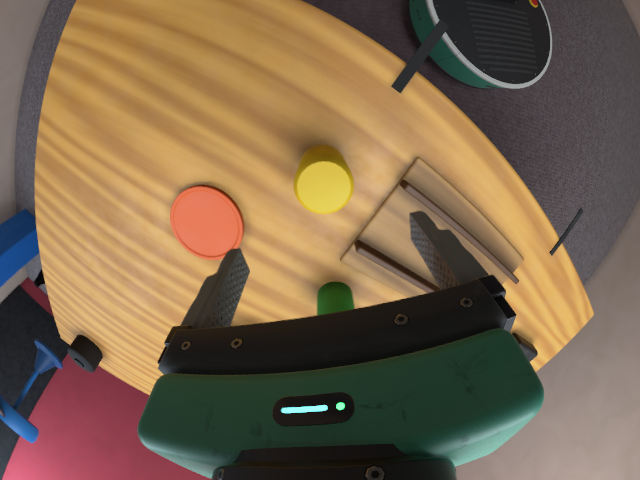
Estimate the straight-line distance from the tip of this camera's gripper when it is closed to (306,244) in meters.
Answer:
0.196

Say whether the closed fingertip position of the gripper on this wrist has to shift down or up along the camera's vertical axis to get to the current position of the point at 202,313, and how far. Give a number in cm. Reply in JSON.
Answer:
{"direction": "down", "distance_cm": 3.3}

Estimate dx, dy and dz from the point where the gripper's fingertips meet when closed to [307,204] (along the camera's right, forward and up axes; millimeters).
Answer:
(-15, 71, 35)

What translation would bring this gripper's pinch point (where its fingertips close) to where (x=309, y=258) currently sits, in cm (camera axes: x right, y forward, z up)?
(-1.9, 20.5, -2.4)

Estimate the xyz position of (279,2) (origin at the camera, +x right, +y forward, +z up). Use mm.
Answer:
(-47, 207, 276)

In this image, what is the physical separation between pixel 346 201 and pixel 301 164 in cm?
5.4

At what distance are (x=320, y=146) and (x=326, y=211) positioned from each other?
3.50 inches

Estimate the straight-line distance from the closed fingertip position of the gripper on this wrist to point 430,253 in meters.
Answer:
0.067

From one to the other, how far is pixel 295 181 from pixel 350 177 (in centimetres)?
5.0

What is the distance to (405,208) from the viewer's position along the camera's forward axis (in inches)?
12.78

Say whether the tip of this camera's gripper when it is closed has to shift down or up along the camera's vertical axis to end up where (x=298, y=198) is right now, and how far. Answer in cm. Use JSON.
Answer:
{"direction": "up", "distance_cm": 4.1}

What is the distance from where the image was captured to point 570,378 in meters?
1.172

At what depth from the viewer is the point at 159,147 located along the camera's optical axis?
288 mm

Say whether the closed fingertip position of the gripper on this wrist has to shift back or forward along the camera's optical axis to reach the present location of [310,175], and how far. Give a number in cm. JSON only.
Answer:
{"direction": "forward", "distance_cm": 5.8}

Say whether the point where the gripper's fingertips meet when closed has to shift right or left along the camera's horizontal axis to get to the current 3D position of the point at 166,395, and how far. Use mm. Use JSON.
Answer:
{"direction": "left", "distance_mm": 49}

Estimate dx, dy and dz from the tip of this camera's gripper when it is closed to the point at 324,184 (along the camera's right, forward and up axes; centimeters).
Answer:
(0.1, 6.2, 5.2)

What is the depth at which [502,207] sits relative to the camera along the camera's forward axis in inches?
12.97

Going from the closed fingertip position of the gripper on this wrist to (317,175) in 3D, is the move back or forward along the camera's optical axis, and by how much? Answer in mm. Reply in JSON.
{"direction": "forward", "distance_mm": 58}

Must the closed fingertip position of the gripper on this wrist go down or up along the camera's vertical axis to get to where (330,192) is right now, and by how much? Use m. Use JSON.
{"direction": "up", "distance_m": 0.045}

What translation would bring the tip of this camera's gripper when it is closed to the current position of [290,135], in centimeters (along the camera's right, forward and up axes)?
(-3.9, 12.4, 12.7)
